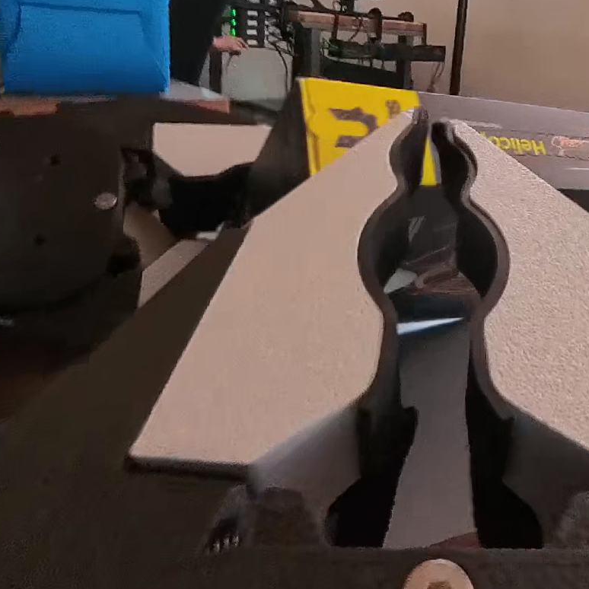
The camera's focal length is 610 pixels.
Give the depth of the spot at <362, 284> relative to the camera.
A: 45 millimetres
B: 88 millimetres
B
Please tell me the depth of the spot at <510, 338> as seen from the camera.
A: 50 millimetres
B: 121 millimetres
C: 190 millimetres
D: 77 millimetres
D
What distance separates the spot at <393, 482> from the camera?
A: 263 millimetres
B: 541 millimetres
A
Compared with the spot at <578, 129>, is the spot at <34, 425> farther from the camera?
A: No
B: Yes
A
